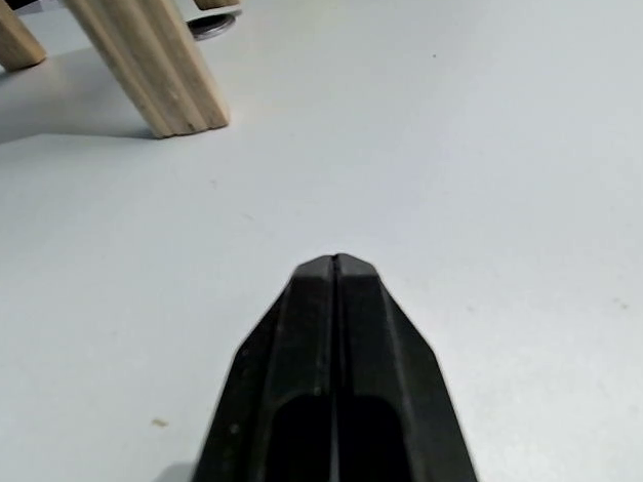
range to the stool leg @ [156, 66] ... 146 millimeters
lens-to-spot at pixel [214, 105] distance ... 158 millimeters
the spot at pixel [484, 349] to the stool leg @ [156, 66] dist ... 172 millimeters
